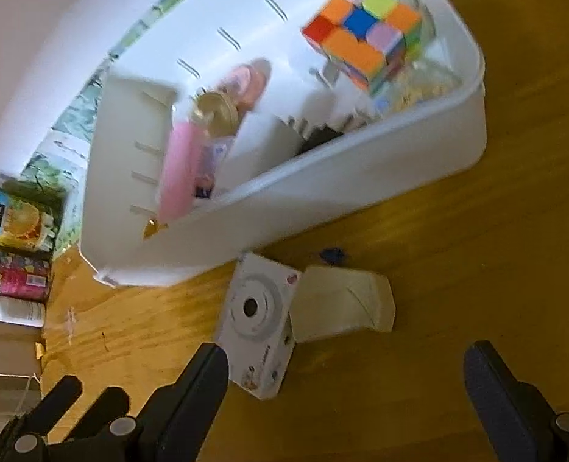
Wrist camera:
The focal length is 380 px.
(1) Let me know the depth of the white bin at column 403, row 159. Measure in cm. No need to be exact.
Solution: 18 centimetres.
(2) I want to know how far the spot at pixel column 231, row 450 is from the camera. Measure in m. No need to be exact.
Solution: Its depth is about 0.25 metres.
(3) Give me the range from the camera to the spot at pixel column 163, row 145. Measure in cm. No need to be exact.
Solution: Roughly 39 centimetres.
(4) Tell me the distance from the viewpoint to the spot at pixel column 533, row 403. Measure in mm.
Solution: I'd say 69 millimetres.
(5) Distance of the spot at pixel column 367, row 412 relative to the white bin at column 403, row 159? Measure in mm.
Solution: 147 millimetres or so.
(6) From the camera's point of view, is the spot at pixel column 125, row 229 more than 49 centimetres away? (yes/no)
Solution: No
